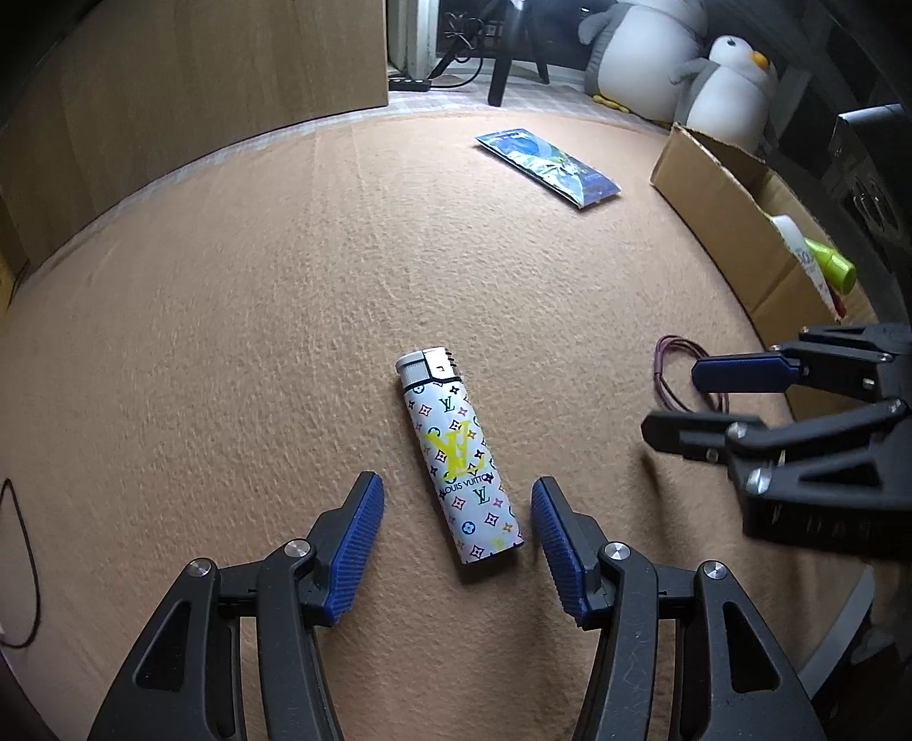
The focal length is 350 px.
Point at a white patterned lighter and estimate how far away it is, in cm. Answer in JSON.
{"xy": [476, 508], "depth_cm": 11.1}
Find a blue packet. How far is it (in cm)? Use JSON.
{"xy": [581, 183], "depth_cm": 21.1}
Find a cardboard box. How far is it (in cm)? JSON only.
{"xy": [720, 188], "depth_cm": 16.6}
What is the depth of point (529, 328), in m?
0.16
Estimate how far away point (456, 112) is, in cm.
27.1
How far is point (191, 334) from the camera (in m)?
0.15
